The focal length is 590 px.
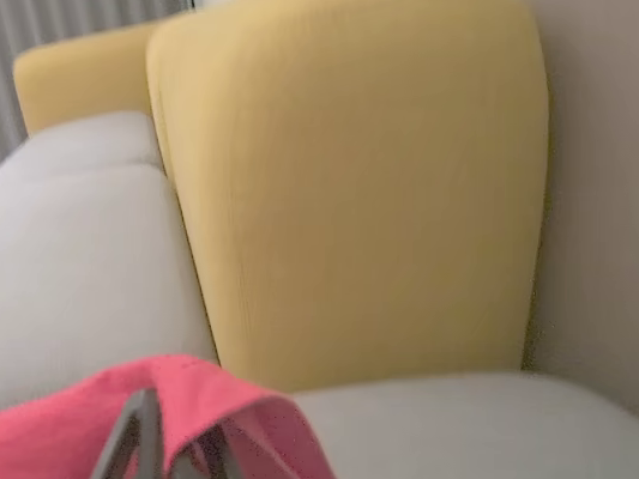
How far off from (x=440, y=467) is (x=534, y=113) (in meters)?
0.318

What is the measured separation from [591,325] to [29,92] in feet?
8.780

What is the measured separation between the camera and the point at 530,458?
42.2 cm

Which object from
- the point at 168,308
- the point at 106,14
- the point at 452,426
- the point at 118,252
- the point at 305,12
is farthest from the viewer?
the point at 106,14

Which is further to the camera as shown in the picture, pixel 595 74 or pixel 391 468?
pixel 595 74

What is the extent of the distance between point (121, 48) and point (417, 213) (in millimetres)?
2419

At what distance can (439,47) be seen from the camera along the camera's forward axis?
542 mm

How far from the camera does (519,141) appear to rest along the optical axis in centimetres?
57.9

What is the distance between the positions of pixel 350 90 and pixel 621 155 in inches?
8.59

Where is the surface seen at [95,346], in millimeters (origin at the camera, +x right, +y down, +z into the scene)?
(-253, 119, 641)

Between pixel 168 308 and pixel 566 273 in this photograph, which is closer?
pixel 566 273

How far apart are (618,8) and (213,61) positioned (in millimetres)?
313

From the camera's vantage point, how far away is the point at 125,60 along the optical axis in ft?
8.725

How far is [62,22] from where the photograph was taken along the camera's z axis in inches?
133.08

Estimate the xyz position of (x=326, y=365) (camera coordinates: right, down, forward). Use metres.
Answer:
(0.009, 0.125, 0.600)

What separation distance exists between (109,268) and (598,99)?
1.994ft

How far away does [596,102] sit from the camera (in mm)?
576

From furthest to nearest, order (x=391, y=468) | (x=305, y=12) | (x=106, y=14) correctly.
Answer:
(x=106, y=14)
(x=305, y=12)
(x=391, y=468)

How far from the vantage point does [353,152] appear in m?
0.539

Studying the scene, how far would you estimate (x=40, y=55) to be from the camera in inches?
104.38

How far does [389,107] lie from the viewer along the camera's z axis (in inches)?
21.15

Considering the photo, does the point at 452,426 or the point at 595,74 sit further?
the point at 595,74

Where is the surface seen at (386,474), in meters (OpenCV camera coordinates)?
(0.047, 0.157, 0.399)
